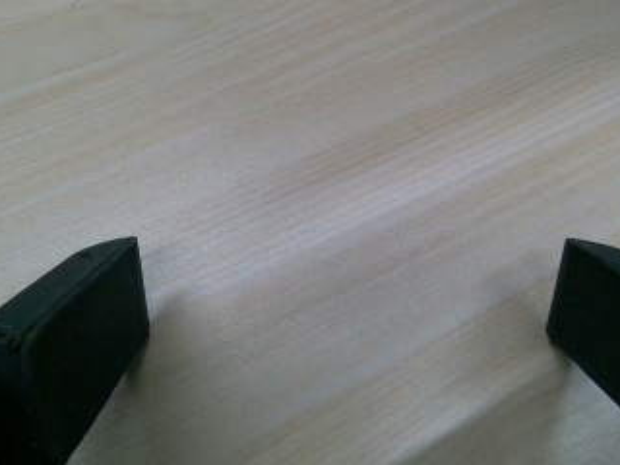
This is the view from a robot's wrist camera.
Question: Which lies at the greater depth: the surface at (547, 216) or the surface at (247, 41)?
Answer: the surface at (247, 41)

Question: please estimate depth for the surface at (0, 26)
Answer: 14.3 centimetres

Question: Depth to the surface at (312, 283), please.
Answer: 10.3 centimetres

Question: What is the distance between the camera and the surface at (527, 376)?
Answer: 9.4 centimetres

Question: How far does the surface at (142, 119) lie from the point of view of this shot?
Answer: 12.6 centimetres

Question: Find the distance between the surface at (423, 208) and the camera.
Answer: 11.2 centimetres

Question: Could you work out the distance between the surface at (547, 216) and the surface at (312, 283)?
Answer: 6.5 centimetres

